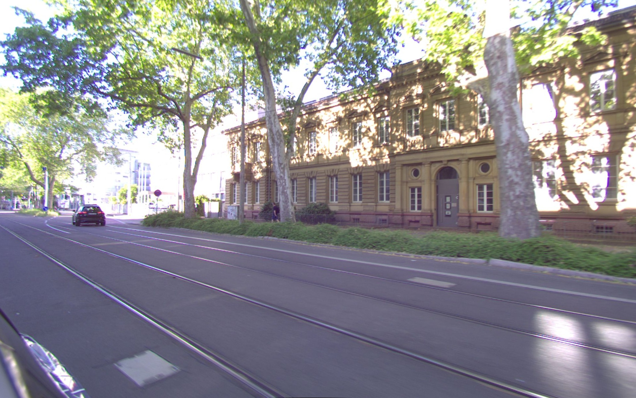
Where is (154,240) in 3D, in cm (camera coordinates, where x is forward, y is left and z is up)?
(1443, 692, -180)

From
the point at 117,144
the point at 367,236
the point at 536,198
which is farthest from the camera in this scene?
the point at 117,144

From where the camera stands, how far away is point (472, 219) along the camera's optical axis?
19.8 meters

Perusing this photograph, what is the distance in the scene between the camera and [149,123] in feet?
90.1

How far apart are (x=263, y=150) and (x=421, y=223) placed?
739 inches

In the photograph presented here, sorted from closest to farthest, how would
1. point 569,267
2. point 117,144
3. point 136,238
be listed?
point 569,267 → point 136,238 → point 117,144

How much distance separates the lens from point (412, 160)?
73.3 feet

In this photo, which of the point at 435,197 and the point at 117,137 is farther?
the point at 117,137

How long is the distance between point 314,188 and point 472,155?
14.3 m

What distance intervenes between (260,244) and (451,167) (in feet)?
45.7

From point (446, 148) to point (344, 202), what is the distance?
9.29m

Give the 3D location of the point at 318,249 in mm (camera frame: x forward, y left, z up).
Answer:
(12370, -217, -1862)

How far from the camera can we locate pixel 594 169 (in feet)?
55.5

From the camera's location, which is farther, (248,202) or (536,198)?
(248,202)

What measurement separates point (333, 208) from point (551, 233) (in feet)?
64.9

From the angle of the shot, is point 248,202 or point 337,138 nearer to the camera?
point 337,138

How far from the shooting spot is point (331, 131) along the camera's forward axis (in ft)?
96.7

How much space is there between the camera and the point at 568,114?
17.4 metres

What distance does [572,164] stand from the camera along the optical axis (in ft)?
56.2

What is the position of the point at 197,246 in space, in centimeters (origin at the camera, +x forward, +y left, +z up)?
(1222, 427, -174)

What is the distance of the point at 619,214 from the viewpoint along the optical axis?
16.0 m

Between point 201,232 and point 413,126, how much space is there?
1565cm

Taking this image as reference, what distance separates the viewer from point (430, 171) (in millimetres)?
21619
